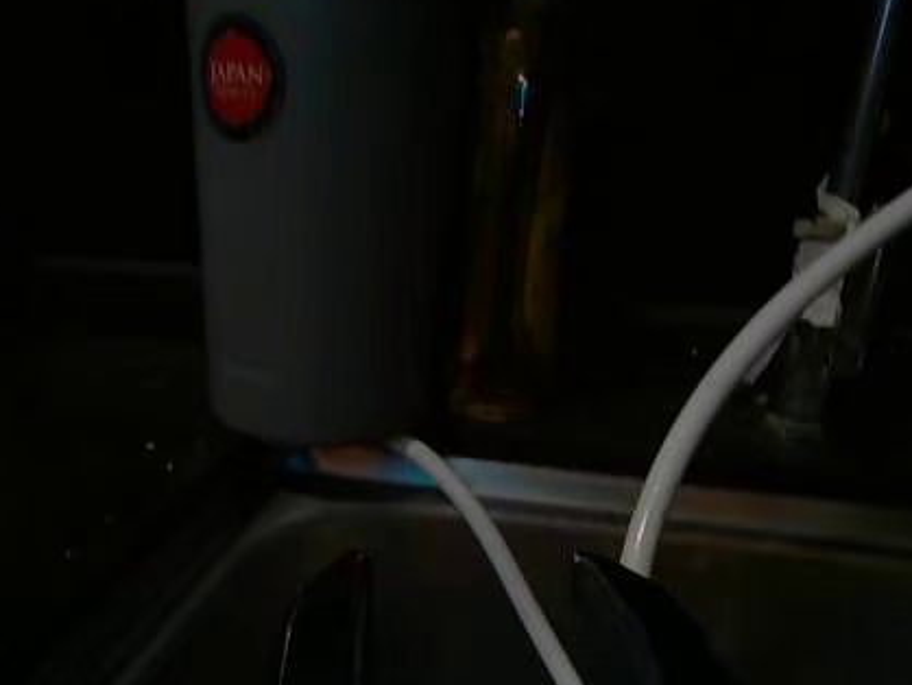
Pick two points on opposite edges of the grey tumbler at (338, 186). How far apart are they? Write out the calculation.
Actual size ≈ 12.1 cm
Opposite edges: (199, 191), (458, 183)
Apparent size = √((458 - 199)² + (191 - 183)²) = 259 px
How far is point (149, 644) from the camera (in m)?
0.319
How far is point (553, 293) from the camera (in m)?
0.464
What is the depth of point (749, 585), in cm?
42.8
